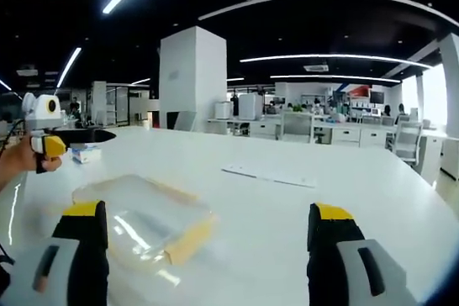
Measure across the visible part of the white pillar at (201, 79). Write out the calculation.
Real size ~ 148.8 cm
Endpoints: (159, 79), (226, 79)
Size in the image = 226 - 159 = 67 px
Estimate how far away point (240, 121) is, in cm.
265.9
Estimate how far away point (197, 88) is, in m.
3.225
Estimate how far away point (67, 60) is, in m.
3.650
